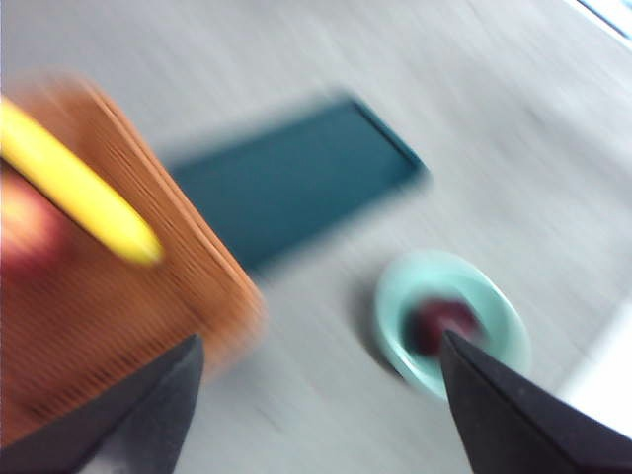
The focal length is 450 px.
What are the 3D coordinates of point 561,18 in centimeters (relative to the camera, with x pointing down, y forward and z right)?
(-40.3, 82.6, 43.6)

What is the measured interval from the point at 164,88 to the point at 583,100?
0.612 meters

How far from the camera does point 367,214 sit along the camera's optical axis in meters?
0.474

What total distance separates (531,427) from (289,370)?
30.8cm

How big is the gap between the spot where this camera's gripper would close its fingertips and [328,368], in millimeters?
267

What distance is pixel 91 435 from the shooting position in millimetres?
76

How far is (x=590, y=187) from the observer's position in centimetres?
58.9

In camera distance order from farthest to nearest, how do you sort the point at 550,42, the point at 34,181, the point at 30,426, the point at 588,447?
the point at 550,42 > the point at 34,181 > the point at 30,426 > the point at 588,447

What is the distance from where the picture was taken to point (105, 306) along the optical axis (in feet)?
1.143

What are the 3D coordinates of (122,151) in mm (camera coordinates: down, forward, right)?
(-72, 377, -168)

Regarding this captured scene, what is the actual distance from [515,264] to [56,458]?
489mm

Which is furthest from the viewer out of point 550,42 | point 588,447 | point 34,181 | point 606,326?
point 550,42

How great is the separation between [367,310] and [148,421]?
1.098ft

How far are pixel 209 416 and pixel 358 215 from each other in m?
0.239

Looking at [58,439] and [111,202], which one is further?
[111,202]

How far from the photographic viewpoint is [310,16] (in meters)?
0.637

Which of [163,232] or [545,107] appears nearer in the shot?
[163,232]

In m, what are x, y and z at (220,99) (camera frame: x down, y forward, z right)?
(-0.157, 0.509, -0.116)

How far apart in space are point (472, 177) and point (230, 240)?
0.307 meters

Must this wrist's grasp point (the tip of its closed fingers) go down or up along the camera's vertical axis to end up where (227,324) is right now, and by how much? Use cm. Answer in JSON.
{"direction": "down", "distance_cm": 3.0}

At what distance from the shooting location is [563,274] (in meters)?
0.499

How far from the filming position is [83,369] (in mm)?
322

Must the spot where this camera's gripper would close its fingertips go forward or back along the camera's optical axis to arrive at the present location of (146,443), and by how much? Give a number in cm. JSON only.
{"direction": "back", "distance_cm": 3.2}

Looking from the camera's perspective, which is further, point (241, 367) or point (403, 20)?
point (403, 20)

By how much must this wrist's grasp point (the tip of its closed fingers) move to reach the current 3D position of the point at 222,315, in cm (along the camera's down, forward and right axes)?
(2.5, 19.1, -7.2)

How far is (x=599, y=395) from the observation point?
42.9 cm

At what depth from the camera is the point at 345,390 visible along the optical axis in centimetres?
37.2
